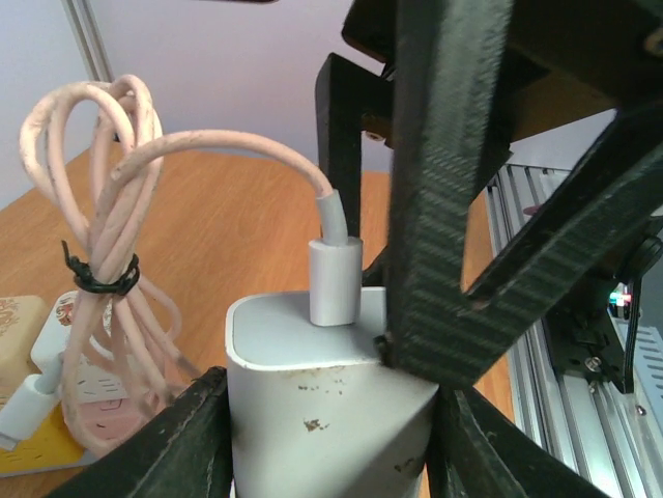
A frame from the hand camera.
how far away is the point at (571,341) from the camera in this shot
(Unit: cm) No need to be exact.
Looks like 41 cm.
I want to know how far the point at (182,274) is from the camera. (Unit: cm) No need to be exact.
It's roughly 49 cm from the lens.
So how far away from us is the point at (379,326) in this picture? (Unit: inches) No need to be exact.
It's roughly 3 in from the lens.
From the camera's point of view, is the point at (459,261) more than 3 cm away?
Yes
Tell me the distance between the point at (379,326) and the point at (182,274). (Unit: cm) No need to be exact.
46 cm
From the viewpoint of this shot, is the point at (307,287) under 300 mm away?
No
